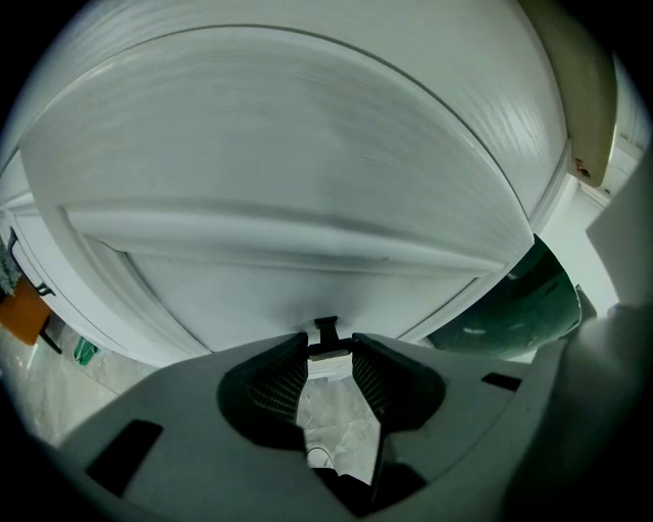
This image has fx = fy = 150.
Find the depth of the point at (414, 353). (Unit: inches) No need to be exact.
2
